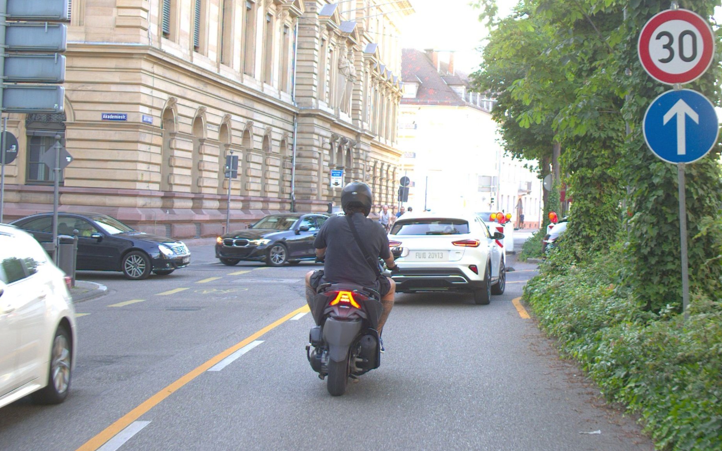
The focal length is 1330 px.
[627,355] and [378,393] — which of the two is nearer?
[627,355]

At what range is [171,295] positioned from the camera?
23309 millimetres

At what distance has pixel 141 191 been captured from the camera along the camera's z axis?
123 ft

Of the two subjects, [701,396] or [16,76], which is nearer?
[701,396]

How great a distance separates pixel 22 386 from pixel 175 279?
1872 cm

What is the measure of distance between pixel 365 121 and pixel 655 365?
63805 millimetres

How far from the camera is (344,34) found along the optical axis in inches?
2441

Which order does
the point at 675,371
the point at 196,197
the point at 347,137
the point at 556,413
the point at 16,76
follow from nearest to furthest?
the point at 675,371 → the point at 556,413 → the point at 16,76 → the point at 196,197 → the point at 347,137

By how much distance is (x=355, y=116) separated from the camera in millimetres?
67801

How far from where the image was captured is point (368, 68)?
68993 millimetres

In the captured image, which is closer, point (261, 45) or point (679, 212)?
point (679, 212)

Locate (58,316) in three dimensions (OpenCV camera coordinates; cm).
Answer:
(-225, 68, 994)

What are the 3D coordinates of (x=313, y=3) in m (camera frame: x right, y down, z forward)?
(-2.06, -9.57, 57.82)

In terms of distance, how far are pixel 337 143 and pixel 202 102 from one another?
19.3 m

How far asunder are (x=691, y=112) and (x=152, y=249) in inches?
752

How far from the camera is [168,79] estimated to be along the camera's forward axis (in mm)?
38579

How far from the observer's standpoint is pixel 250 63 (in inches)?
1937

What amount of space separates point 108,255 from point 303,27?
3127cm

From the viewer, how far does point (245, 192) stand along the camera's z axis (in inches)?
1914

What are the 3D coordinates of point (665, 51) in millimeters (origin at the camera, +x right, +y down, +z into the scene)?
(2385, -1351, 10449)

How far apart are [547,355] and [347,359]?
14.3 feet

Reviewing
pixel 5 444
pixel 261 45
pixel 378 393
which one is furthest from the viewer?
pixel 261 45

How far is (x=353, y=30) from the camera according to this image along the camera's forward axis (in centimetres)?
6586
